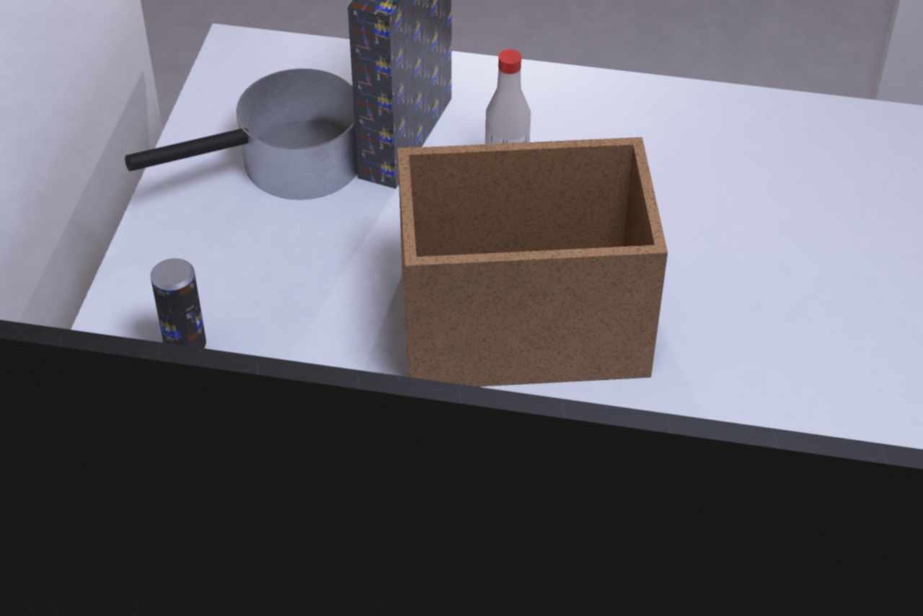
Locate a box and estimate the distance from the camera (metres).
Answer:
(397, 78), 2.138 metres

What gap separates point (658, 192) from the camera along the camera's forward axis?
7.401 feet

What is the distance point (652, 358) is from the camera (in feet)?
6.57

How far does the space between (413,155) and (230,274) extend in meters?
0.33

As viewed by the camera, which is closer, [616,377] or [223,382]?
[223,382]

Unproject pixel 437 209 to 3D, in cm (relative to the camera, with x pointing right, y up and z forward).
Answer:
(-3.0, 12.3, 205.0)

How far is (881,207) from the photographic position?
2237mm

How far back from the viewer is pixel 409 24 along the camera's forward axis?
212.3 cm

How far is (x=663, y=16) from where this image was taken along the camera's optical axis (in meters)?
3.87

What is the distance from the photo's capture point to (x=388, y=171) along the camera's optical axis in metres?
2.24

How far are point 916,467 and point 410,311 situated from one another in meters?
0.76

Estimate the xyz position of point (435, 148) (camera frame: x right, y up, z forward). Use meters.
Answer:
(-0.032, 0.193, 1.987)

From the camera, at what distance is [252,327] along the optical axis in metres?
2.08

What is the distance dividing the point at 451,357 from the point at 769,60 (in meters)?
2.02

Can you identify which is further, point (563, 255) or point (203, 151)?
point (203, 151)

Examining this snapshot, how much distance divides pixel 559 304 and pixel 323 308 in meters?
0.35

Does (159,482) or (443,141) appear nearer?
(159,482)

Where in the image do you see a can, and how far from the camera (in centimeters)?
(178, 303), 196.8 centimeters

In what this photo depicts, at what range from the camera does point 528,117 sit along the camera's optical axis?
7.054ft
